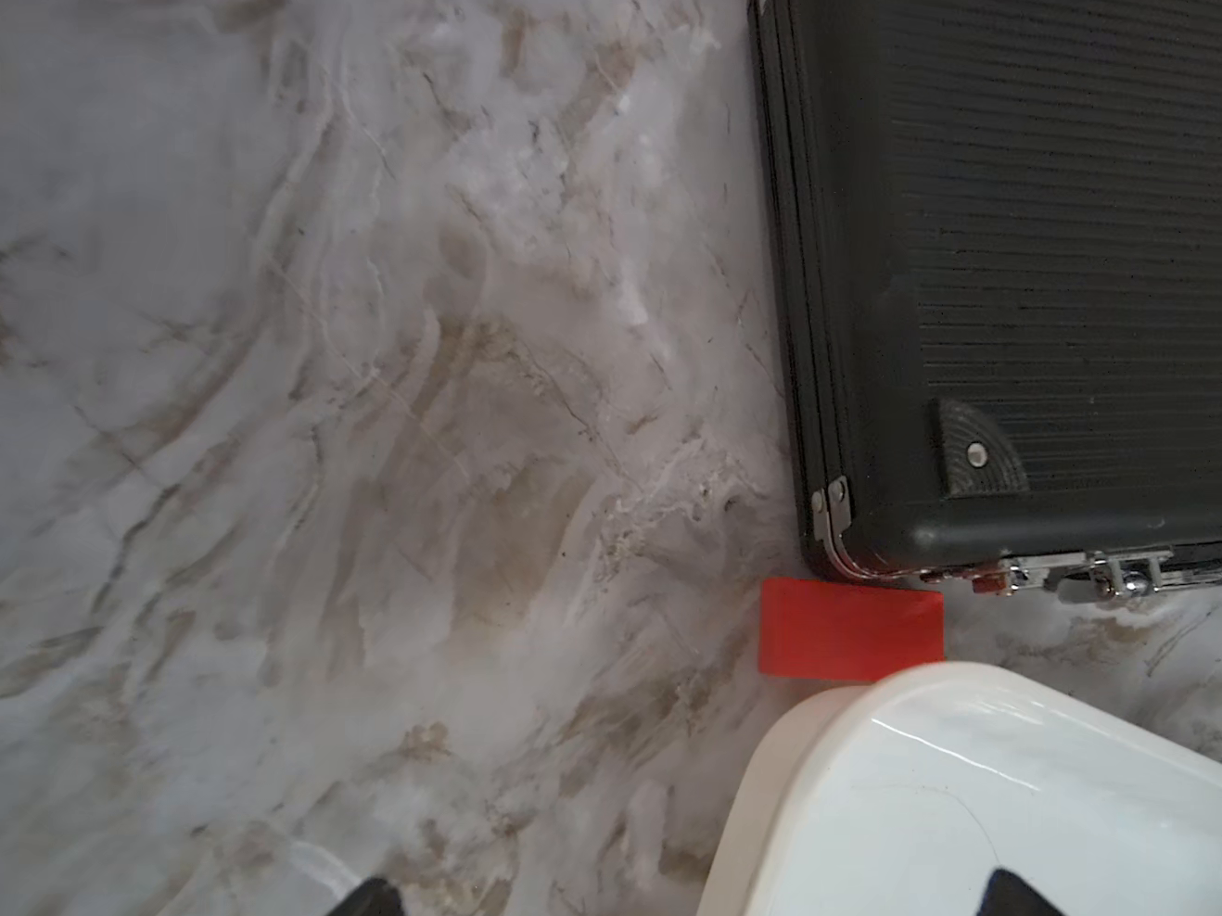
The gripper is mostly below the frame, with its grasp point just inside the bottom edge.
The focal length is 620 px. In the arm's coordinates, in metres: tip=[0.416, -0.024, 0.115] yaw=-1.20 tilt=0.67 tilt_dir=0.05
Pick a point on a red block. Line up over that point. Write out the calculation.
Red block: pixel (840, 632)
Going straight down, the gripper lands at: (611, 778)
Offset right in the image ≈ 0.070 m
Offset up in the image ≈ 0.042 m
Image right, in the arm's axes = (cos(yaw), sin(yaw)) = (cos(-1.20), sin(-1.20)) = (0.362, -0.932)
Image up, in the arm's axes = (-sin(yaw), cos(yaw)) = (0.932, 0.362)
Move = offset right × image right + offset up × image up = 0.070 × (0.362, -0.932) + 0.042 × (0.932, 0.362) = (0.064, -0.050) m
Target = tip + move = (0.416, -0.024) + (0.064, -0.050) = (0.480, -0.074) m
Distance to move = √(0.064² + (-0.050)²) = 0.081 m
Lined up before moving (within 0.02 m)? 0.081 ≥ 0.02, so no
